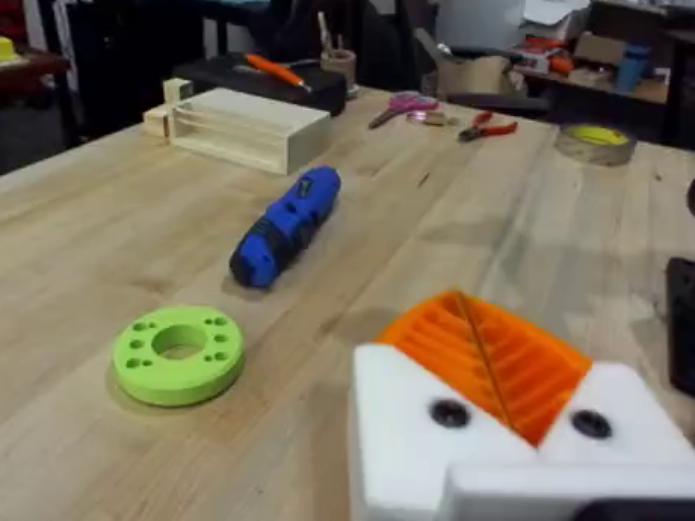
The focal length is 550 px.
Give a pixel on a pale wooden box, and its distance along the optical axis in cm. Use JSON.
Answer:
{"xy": [242, 126], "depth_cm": 70.3}

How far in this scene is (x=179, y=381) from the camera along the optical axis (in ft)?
1.154

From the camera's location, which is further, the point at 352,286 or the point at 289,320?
the point at 352,286

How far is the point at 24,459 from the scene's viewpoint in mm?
316

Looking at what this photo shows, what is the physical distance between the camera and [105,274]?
478mm

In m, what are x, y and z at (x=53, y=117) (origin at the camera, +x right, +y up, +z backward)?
(-1.775, 0.867, -3.273)

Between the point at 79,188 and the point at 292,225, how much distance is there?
10.98 inches

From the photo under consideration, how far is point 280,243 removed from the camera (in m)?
0.484

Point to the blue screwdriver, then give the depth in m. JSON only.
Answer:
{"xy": [289, 227], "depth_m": 0.500}

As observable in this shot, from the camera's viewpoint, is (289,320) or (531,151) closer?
(289,320)

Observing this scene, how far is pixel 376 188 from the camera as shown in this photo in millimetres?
669

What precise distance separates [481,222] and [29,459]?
47.4 centimetres

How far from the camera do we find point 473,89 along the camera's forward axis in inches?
63.78

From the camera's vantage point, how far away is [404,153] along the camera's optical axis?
772mm

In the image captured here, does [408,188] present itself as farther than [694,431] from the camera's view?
Yes

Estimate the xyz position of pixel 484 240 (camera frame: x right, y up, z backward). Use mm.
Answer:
(142, 20, -580)

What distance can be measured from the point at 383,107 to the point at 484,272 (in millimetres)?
498

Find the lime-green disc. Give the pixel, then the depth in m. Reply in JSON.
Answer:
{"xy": [179, 354], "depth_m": 0.395}

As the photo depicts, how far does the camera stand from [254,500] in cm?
30.7

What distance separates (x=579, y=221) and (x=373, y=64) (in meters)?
1.113
